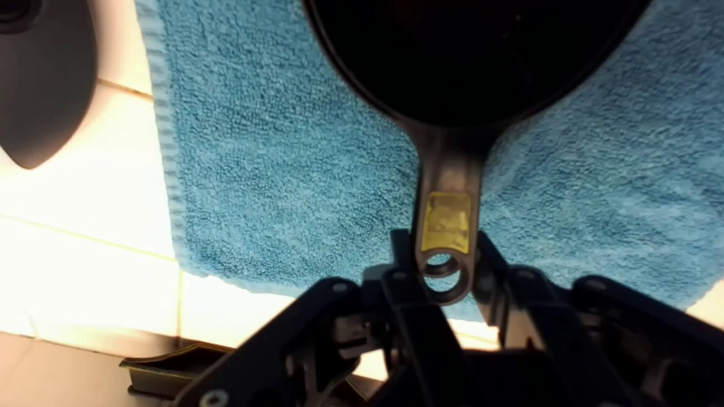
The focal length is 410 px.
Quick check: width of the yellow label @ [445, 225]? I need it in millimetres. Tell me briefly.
About 16 millimeters, judging by the image.

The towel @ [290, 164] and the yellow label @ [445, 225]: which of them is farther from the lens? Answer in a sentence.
The more distant is the towel.

